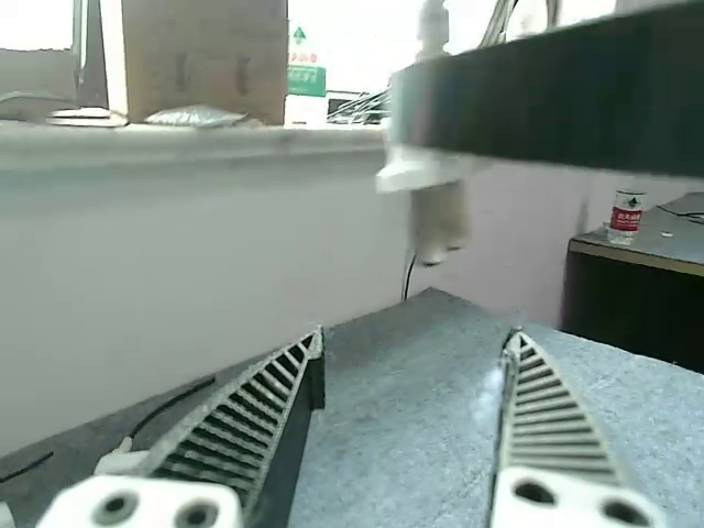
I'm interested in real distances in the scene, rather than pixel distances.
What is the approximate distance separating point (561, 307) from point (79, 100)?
119.2cm

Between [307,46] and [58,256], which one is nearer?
[58,256]

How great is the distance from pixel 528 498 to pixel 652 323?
164.0 cm

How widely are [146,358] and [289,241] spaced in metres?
0.208

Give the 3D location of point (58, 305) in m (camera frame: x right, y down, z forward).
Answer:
(-0.262, 0.035, 0.443)

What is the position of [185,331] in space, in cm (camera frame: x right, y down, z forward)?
(-18.1, 7.2, 53.7)

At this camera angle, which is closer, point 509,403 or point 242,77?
point 509,403

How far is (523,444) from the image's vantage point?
0.087m

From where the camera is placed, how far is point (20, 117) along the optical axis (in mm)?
395

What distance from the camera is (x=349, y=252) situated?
0.688 metres

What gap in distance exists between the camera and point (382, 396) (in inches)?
20.83

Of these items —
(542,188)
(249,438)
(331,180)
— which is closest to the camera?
(249,438)

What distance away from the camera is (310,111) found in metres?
0.677

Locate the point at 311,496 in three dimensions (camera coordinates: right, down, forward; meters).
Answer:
(-0.033, 0.182, 0.392)

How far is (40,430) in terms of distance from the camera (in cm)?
45.4

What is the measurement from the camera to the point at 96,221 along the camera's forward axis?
0.448 meters

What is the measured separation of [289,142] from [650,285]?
133.8 centimetres

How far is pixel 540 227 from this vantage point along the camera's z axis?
3.626 feet

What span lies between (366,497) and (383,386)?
6.55 inches

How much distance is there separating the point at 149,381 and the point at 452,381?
327mm

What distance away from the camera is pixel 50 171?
41.2 cm

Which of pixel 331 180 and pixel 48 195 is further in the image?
pixel 331 180

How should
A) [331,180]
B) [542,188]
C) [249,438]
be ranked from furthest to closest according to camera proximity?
[542,188] > [331,180] > [249,438]
